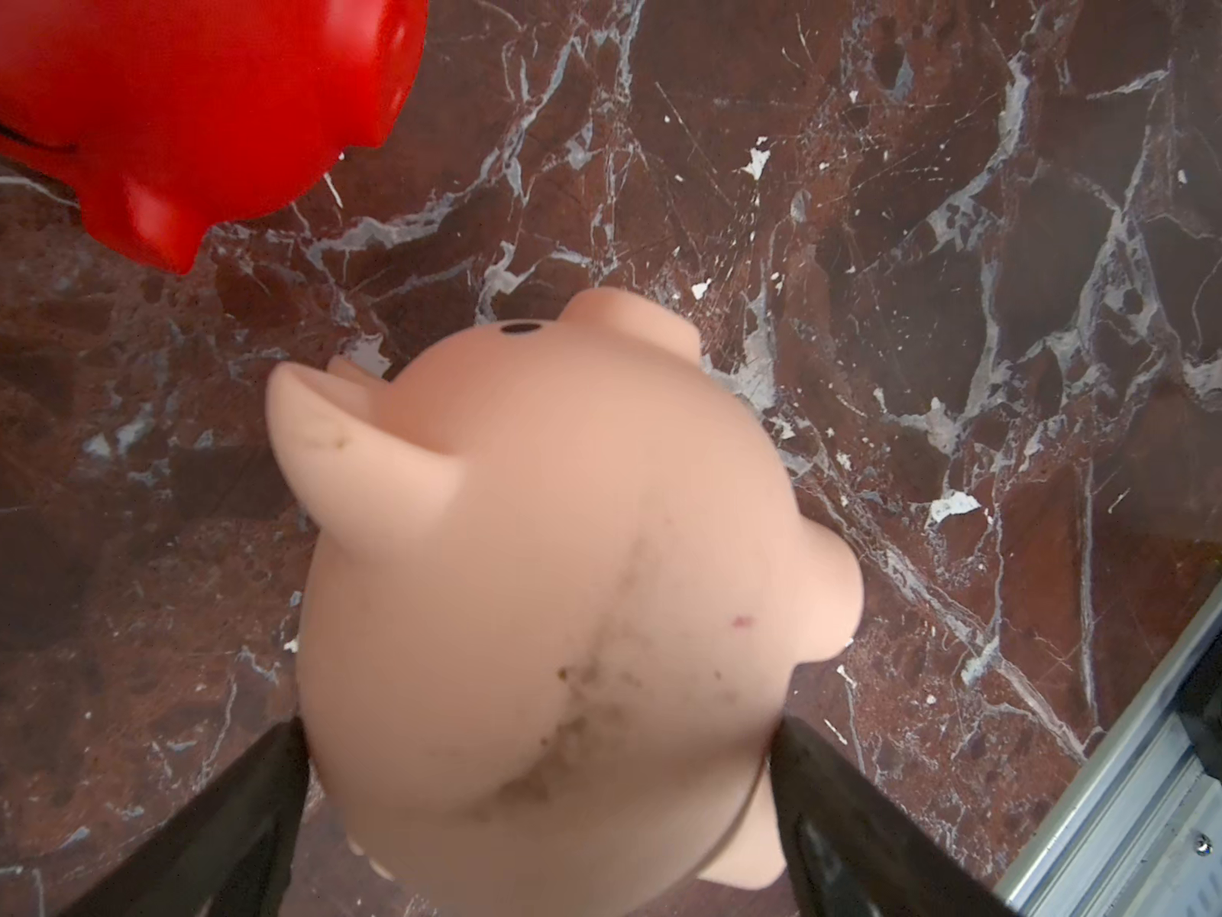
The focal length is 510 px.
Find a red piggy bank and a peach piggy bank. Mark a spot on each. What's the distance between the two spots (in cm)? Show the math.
Red piggy bank: pixel (191, 109), depth: about 8.4 cm
Peach piggy bank: pixel (577, 584), depth: about 7.1 cm
Difference across the image: about 9.4 cm
Depth difference = 8.4 - 7.1 = 1.3 cm
Straight-line distance = sqrt(difference across the image^2 + depth difference^2) = sqrt(9.4^2 + 1.3^2) = 9.5 cm
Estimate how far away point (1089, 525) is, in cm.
24.3
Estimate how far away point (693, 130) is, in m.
0.181
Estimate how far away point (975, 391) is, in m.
0.221
